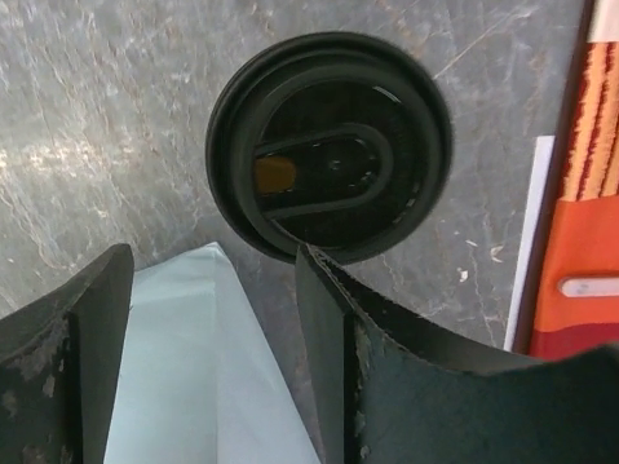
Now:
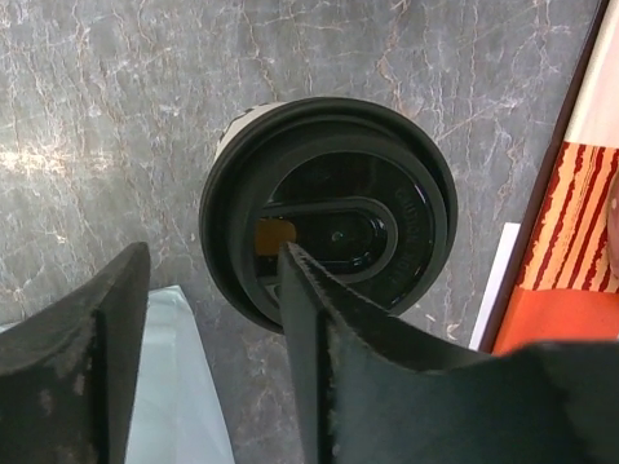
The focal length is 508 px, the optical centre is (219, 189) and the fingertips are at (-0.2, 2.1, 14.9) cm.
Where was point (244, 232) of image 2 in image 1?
[242, 174]
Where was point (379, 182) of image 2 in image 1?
[363, 106]
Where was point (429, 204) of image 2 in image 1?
[417, 120]
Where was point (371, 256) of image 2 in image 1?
[369, 179]
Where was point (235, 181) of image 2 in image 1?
[231, 131]
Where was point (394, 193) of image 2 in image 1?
[380, 114]
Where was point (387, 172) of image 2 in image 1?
[368, 95]
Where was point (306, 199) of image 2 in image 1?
[297, 133]
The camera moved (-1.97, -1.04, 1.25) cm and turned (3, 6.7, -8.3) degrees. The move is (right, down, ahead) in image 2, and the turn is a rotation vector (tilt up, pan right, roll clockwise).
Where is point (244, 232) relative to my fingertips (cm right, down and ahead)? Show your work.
Match in image 1: (242, 174)
Lens distortion: small
With the camera's turn undone = (242, 174) rotated by (-3, -6.7, 8.3) degrees = (183, 200)
Parallax in x = 183 - 244 = -61 px
Pixels from centre = 183 - 219 = -36 px
Depth = (focal length * move right - pixels from centre * move ahead) / parallax = (508 * (-1.97) - (-36) * 1.25) / (-61) = (-1000.76 - (-45)) / (-61) = -955.76 / (-61) = 15.7 cm
Right of the camera = (x - centre x) * depth / focal length = (244 - 219) * 15.7 / 508 = 0.8 cm
Down from the camera = (y - centre y) * depth / focal length = (232 - 189) * 15.7 / 508 = 1.3 cm
From the fingertips = (right, down, depth) - fingertips = (0.8, 1.3, 15.7) - (-0.2, 2.1, 14.9) = (1.0, -0.8, 0.8) cm
Is that point where the fingertips would close? maybe
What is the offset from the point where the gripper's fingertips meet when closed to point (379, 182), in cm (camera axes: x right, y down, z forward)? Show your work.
Match in image 1: (363, 106)
Lens distortion: small
With the camera's turn undone = (363, 106) rotated by (-3, -6.7, 8.3) degrees = (308, 152)
Parallax in x = 308 - 379 = -71 px
Pixels from centre = 308 - 219 = 89 px
Depth = (focal length * move right - pixels from centre * move ahead) / parallax = (508 * (-1.97) - 89 * 1.25) / (-71) = (-1000.76 - 111.25) / (-71) = -1112.01 / (-71) = 15.7 cm
Right of the camera = (x - centre x) * depth / focal length = (379 - 219) * 15.7 / 508 = 4.9 cm
Down from the camera = (y - centre y) * depth / focal length = (182 - 189) * 15.7 / 508 = -0.2 cm
From the fingertips = (right, down, depth) - fingertips = (4.9, -0.2, 15.7) - (-0.2, 2.1, 14.9) = (5.1, -2.3, 0.8) cm
Is that point where the fingertips would close? no
